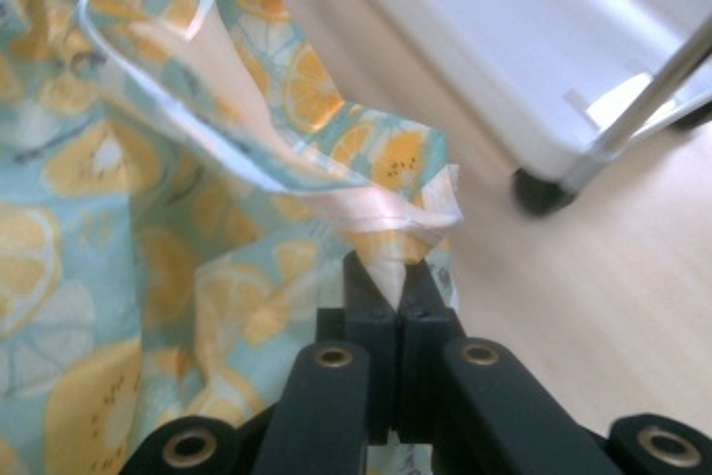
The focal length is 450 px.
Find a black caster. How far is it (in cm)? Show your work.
Location: (540, 194)
Endpoints: (512, 186), (562, 206)
Span in the image = √((562 - 512)² + (206 - 186)²) = 54 px
True span ≈ 3.4 cm
Distance from the camera = focal length · true span / span in the image = 450 · 3.4 / 54 = 28.3 cm
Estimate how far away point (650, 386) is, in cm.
27.1
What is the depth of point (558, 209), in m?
0.306
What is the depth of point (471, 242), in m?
0.305
